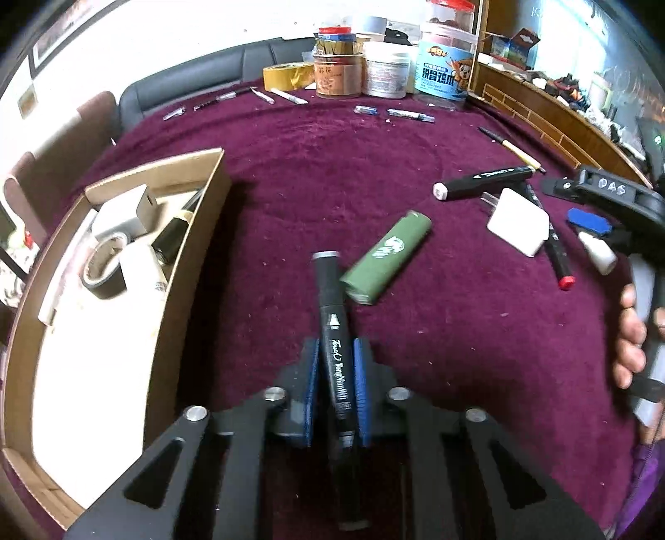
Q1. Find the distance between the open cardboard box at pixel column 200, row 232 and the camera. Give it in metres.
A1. 0.141 metres

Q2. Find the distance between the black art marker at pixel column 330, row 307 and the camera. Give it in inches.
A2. 4.9 inches

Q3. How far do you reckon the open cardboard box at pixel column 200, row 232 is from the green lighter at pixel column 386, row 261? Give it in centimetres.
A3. 11.5 centimetres

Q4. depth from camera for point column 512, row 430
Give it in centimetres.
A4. 9.6 centimetres

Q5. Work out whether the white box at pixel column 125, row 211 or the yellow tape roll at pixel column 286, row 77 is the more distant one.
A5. the yellow tape roll

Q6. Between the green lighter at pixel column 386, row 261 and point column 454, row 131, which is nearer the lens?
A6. the green lighter at pixel column 386, row 261

